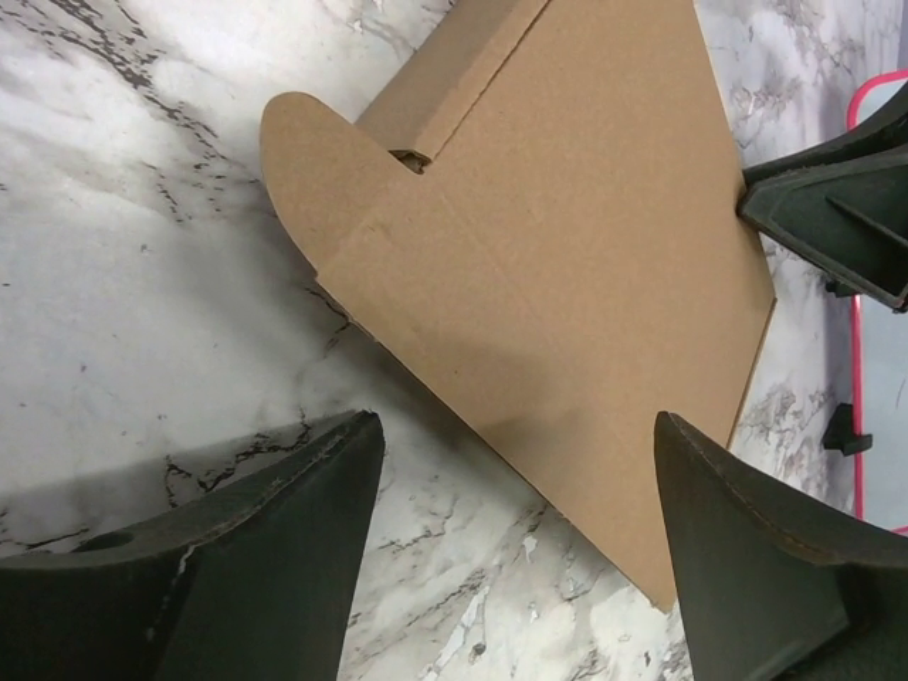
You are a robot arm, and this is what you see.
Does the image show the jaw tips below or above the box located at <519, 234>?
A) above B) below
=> B
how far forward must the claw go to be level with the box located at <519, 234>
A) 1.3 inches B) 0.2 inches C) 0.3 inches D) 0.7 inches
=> A
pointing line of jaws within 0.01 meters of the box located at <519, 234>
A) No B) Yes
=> A
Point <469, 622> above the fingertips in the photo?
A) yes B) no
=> B
